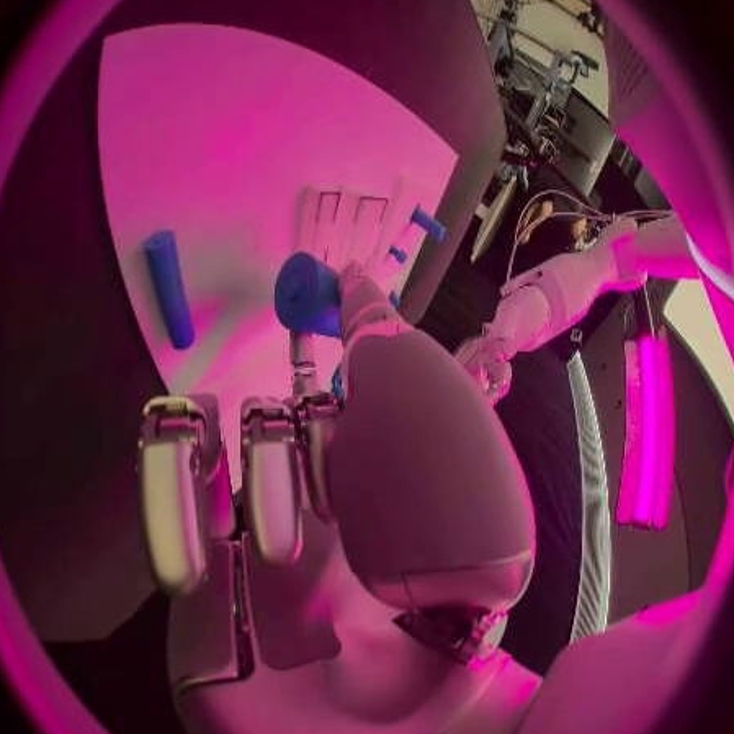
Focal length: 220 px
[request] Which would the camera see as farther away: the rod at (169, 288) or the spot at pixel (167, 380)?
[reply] the spot at pixel (167, 380)
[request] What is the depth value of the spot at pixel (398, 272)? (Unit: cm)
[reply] about 32.8 cm
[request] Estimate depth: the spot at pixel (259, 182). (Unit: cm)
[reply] about 9.5 cm
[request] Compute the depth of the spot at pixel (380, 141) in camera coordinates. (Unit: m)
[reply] about 0.143 m
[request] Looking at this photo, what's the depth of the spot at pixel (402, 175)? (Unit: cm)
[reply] about 19.4 cm
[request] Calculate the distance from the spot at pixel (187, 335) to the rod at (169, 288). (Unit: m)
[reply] about 0.025 m
